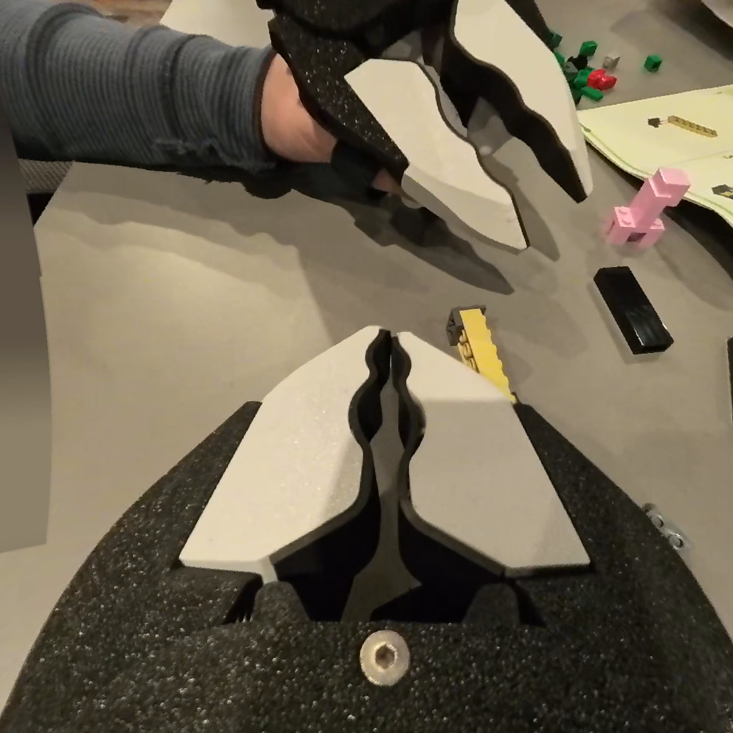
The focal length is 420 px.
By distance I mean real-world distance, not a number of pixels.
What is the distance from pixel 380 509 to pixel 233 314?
0.115 metres

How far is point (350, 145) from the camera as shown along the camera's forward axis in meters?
0.163

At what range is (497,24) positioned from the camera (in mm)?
160

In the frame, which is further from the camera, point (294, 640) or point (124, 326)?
point (124, 326)

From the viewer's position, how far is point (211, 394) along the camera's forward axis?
0.184 metres

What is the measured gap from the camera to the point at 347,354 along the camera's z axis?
112 millimetres

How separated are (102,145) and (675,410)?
330 mm

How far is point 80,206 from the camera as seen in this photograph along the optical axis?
0.808 ft

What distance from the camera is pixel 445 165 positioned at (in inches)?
6.16

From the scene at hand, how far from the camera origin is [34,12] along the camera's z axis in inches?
9.05

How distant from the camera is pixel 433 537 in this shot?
6.7 centimetres

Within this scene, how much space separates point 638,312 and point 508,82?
0.388ft

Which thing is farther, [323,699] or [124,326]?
[124,326]

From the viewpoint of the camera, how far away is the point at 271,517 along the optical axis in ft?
0.232

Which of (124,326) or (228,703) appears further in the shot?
(124,326)

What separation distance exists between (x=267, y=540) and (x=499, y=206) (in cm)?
14.2

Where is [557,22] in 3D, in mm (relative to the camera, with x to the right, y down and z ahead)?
(177, -318, 381)

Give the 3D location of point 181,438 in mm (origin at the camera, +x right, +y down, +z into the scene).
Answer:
(-74, 29, 174)

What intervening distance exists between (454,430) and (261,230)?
18.9 centimetres

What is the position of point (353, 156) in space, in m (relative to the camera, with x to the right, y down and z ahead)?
(-0.005, -0.090, 0.181)

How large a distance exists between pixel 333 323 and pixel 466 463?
0.135 m
